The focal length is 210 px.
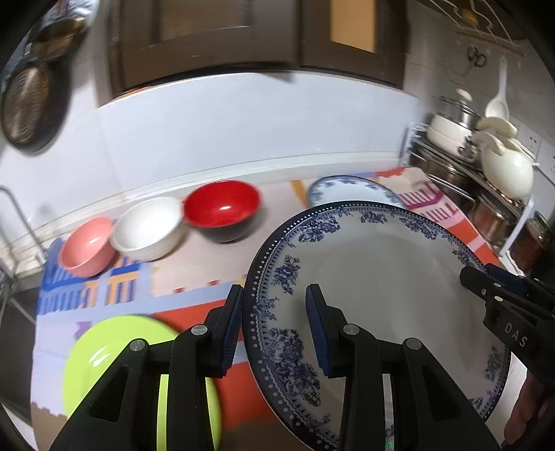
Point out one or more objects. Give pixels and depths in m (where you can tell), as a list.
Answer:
- white bowl [149,229]: 0.327 m
- pink bowl [88,246]
- red bowl [222,208]: 0.349 m
- lime green plate [114,350]

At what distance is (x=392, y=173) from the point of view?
1.685 feet

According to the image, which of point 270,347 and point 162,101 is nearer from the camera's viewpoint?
point 270,347

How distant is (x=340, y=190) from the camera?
1.424ft

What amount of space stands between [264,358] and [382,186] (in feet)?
1.523

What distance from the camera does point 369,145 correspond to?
0.476 m

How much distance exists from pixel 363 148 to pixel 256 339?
20.46 inches

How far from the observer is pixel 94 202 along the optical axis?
32.8 centimetres

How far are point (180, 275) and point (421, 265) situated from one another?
291 millimetres

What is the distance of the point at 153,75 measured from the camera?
0.851 ft

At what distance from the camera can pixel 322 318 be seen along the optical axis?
85mm

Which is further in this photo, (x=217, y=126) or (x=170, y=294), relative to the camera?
(x=217, y=126)

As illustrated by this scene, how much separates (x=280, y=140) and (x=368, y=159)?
0.249 m

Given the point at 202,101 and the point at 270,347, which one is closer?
the point at 270,347

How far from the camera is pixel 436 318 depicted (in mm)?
120

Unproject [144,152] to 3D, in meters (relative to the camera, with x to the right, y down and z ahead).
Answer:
(-0.240, -0.153, 0.319)

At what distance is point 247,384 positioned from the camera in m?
0.177

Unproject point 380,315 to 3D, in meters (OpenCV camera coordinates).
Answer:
(0.073, 0.056, 0.128)
